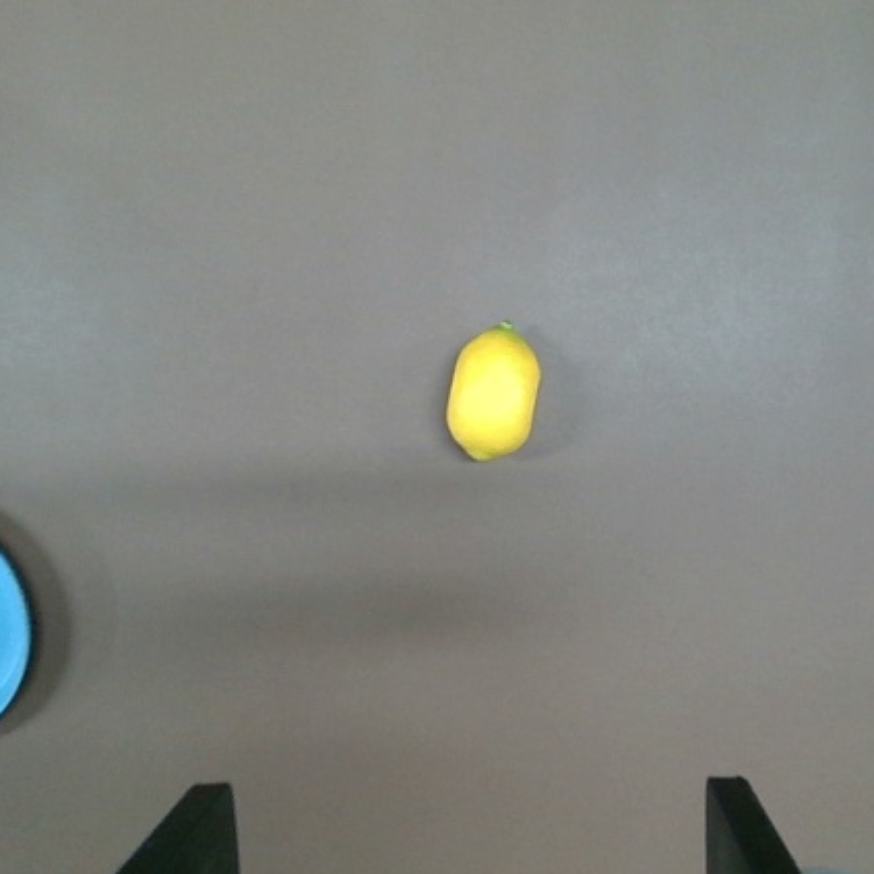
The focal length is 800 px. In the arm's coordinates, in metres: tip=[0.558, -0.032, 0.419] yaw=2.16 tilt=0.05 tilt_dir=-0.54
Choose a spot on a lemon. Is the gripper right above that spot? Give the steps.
Lemon: at (494, 381)
Where the gripper would land: (531, 501)
Gap right in the picture ~ -0.021 m
Gap up in the picture ~ 0.086 m
Picture right, in the arm's axes = (cos(yaw), sin(yaw)) = (cos(2.16), sin(2.16)) = (-0.556, 0.831)
Picture up, in the arm's axes = (-sin(yaw), cos(yaw)) = (-0.831, -0.556)
Move = gap right * picture right + gap up * picture up = -0.021 * (-0.556, 0.831) + 0.086 * (-0.831, -0.556) = (-0.060, -0.065) m
Target = tip + move = (0.558, -0.032) + (-0.060, -0.065) = (0.498, -0.097) m
Length of the move = sqrt((-0.060)**2 + (-0.065)**2) = 0.088 m
Lined up (within 0.02 m)? 0.088 >= 0.02, so no
